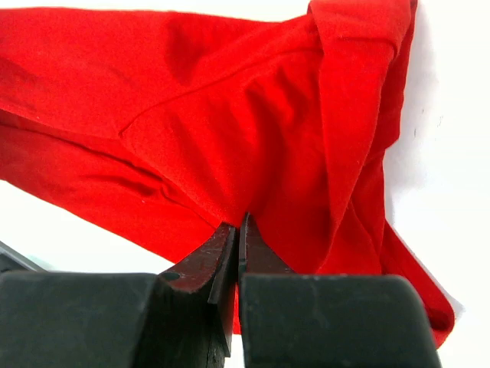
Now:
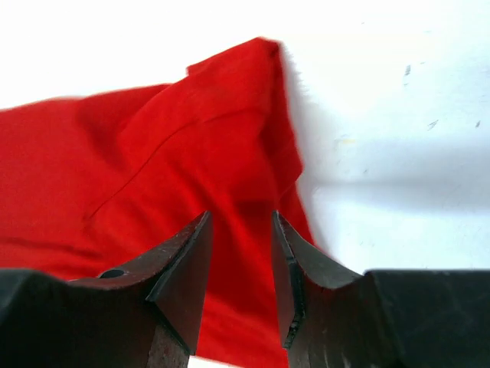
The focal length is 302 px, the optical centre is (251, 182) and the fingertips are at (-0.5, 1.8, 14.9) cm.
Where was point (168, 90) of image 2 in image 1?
[277, 24]
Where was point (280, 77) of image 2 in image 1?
[411, 33]
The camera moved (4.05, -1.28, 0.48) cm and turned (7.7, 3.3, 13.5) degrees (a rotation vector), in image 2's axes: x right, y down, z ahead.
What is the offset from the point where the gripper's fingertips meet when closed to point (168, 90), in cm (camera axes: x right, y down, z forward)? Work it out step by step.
In image 1: (277, 24)
Lens distortion: small
Without the rotation = (277, 24) rotated by (-7.7, -3.3, -13.5) degrees = (228, 73)
Disparity in x = 228 - 168 = 60 px
Pixels from centre = 228 - 251 = -23 px
Depth = (focal length * move right - pixels from centre * move ahead) / disparity = (302 * 4.05 - (-23) * 0.48) / 60 = (1223.1 - (-11.04)) / 60 = 1234.14 / 60 = 20.6 cm
Right of the camera = (x - centre x) * depth / focal length = (168 - 251) * 20.6 / 302 = -5.7 cm
Down from the camera = (y - centre y) * depth / focal length = (90 - 182) * 20.6 / 302 = -6.3 cm
Offset = (right, down, depth) - fingertips = (-5.7, -6.3, 20.6) - (-0.5, 1.8, 14.9) = (-5.2, -8.1, 5.7) cm
Is that point where the fingertips would close? no
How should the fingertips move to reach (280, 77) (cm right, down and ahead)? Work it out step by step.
In image 1: (411, 33)
Lens distortion: small
Without the rotation = (411, 33) rotated by (-7.7, -3.3, -13.5) degrees = (350, 55)
Disparity in x = 350 - 280 = 70 px
Pixels from centre = 350 - 251 = 99 px
Depth = (focal length * move right - pixels from centre * move ahead) / disparity = (302 * 4.05 - 99 * 0.48) / 70 = (1223.1 - 47.52) / 70 = 1175.58 / 70 = 16.8 cm
Right of the camera = (x - centre x) * depth / focal length = (280 - 251) * 16.8 / 302 = 1.6 cm
Down from the camera = (y - centre y) * depth / focal length = (77 - 182) * 16.8 / 302 = -5.8 cm
Offset = (right, down, depth) - fingertips = (1.6, -5.8, 16.8) - (-0.5, 1.8, 14.9) = (2.1, -7.6, 1.9) cm
Is that point where the fingertips would close? no
